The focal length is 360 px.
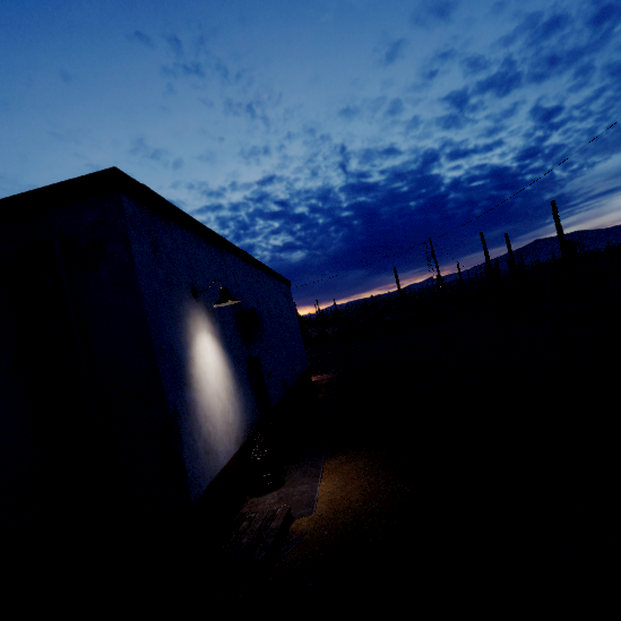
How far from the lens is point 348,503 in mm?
5138

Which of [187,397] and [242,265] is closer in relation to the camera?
[187,397]

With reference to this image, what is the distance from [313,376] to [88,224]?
1612 cm

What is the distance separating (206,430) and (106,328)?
2.00 meters

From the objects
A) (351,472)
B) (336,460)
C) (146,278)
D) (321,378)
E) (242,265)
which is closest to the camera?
(146,278)

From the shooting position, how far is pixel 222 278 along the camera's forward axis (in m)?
7.83

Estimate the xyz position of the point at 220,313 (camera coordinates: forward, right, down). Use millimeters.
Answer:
(7154, -1778, 68)

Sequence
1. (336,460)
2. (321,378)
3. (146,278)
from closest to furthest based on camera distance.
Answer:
(146,278) → (336,460) → (321,378)

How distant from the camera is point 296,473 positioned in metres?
6.69

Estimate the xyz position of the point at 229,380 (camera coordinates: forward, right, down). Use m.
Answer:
(6.75, -1.52, 1.31)

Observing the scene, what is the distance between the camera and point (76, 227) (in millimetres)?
4653

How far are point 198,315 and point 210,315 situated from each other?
0.56m

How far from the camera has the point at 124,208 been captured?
4674mm

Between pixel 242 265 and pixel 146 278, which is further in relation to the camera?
pixel 242 265

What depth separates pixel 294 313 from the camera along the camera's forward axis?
17.4 meters

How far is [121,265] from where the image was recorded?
458 cm

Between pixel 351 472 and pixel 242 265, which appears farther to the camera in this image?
pixel 242 265

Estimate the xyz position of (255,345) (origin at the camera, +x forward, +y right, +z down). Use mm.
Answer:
(9099, -1392, 881)

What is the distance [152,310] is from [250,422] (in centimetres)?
360

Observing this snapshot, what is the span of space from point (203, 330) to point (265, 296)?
5635mm

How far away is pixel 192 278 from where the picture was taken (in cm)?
626

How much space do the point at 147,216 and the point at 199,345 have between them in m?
2.06

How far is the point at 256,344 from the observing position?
9.23 meters
